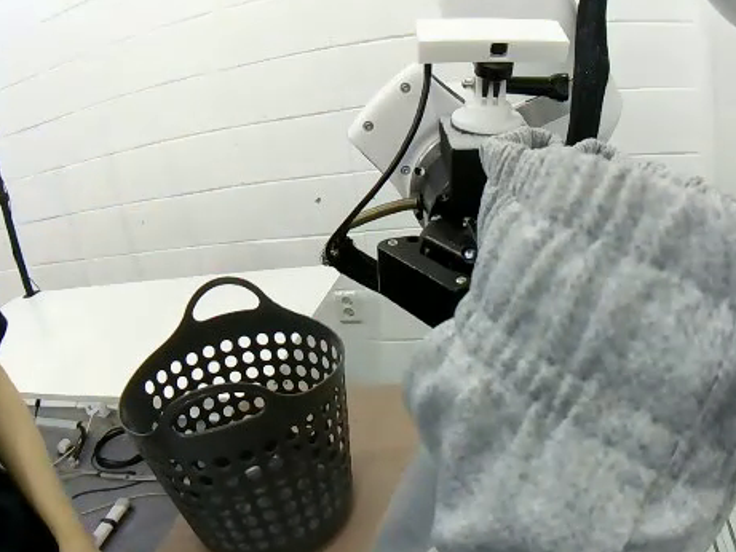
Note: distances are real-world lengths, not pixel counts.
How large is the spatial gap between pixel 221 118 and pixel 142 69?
1.153ft

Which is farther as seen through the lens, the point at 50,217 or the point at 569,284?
the point at 50,217

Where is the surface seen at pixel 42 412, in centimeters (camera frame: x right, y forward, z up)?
(-169.9, 259.9, -66.5)

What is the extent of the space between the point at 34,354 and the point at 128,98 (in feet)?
3.31

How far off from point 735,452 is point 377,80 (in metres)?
1.69

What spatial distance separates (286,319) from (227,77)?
1297 mm

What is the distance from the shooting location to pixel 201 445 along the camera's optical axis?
0.46 metres

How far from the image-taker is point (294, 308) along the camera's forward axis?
118.8cm

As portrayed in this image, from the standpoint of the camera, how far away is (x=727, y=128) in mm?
1364

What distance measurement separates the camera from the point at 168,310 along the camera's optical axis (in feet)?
4.21

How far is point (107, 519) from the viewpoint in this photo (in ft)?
5.93

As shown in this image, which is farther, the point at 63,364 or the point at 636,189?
the point at 63,364

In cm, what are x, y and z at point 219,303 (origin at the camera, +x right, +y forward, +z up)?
(-33.5, 127.0, -5.9)

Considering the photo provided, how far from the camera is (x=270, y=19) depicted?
64.48 inches

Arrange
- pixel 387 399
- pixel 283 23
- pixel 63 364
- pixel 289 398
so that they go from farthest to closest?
pixel 283 23 > pixel 63 364 > pixel 387 399 > pixel 289 398

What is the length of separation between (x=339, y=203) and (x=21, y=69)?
1.40 metres

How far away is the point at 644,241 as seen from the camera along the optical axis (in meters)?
0.07

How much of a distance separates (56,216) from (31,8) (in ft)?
2.71

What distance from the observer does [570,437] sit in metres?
0.07

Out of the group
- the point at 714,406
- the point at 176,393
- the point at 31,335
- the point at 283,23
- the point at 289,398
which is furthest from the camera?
the point at 283,23

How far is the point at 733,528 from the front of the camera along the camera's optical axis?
2.053 ft

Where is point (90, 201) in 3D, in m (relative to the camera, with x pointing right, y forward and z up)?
(-1.039, 1.980, 0.290)

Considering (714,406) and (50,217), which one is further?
(50,217)
